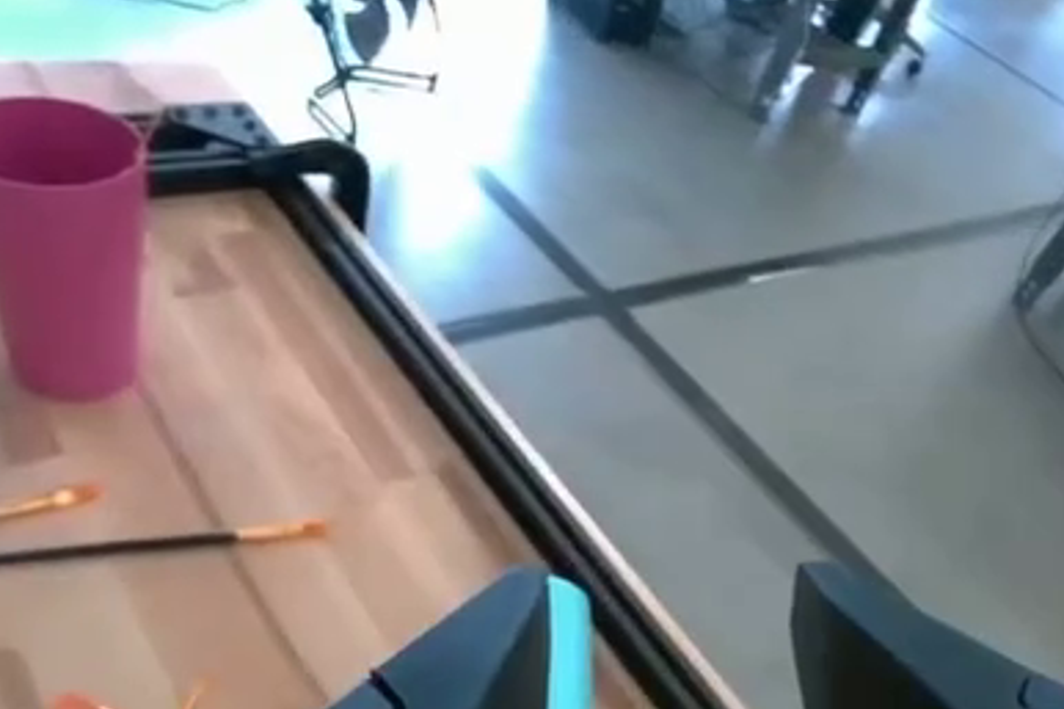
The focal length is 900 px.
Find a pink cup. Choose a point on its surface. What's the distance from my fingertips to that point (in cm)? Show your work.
Where the fingertips would meet: at (695, 609), depth ~ 10.9 cm
Pink cup: at (45, 155), depth ~ 41.7 cm
Forward = object depth - fingertip depth = 41.7 - 10.9 = 30.8 cm
Right of the fingertips ~ -27.4 cm
Down from the fingertips ~ -15.9 cm
Straight-line distance = sqrt(forward**2 + right**2 + down**2) = sqrt(30.8**2 + (-27.4)**2 + (-15.9)**2) = 44.2 cm
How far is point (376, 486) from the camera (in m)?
0.473
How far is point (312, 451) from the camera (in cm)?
47.7
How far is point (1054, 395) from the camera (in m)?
2.433
